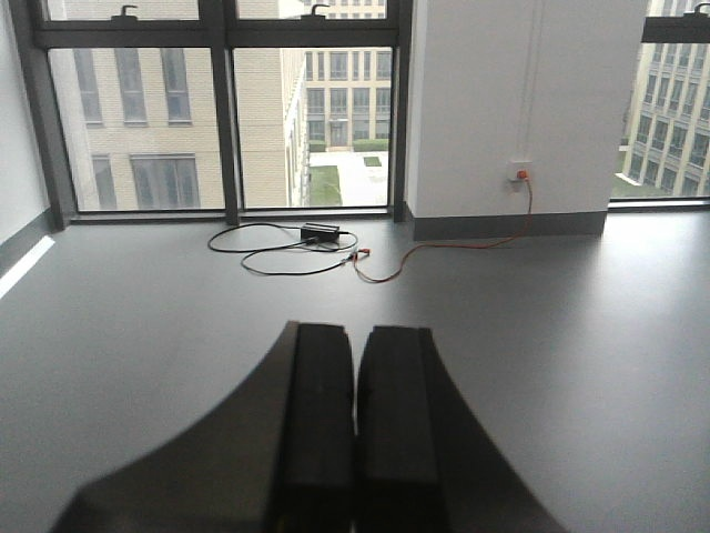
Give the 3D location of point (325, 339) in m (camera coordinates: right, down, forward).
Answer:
(-0.004, 0.020, 0.115)

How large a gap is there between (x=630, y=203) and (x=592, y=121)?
0.653 metres

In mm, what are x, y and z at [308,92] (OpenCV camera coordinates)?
(-164, -714, 2614)

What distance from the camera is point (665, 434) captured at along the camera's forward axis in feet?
4.480

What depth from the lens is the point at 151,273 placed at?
220.3cm

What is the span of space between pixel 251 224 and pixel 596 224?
1.620 metres

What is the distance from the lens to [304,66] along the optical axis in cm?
255.8

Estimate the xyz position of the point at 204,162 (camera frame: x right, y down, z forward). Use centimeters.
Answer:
(-68.4, -39.3, 270.0)

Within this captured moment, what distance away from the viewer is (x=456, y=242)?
2.465 m

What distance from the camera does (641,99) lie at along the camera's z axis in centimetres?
291.0

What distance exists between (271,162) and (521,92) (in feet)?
3.924

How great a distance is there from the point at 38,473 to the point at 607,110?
94.12 inches

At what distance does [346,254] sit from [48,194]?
1.444 metres

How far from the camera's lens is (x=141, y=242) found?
250.3cm

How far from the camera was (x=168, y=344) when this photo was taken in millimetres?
1735

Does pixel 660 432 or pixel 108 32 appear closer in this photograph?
pixel 660 432

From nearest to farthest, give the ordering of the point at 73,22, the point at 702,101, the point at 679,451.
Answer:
the point at 679,451, the point at 73,22, the point at 702,101

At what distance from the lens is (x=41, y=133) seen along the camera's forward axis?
2.492m

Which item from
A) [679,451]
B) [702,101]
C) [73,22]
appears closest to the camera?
[679,451]

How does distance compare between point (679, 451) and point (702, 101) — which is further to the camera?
point (702, 101)

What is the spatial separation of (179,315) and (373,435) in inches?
75.26

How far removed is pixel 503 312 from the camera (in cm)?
191.7

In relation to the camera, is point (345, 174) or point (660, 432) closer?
point (660, 432)
